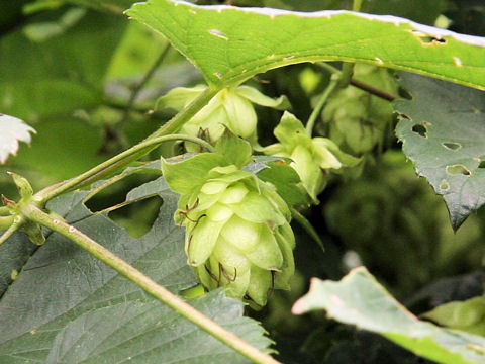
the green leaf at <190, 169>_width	0.3 inches
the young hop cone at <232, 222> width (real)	1.0 inches
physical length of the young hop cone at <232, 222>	1.5 inches
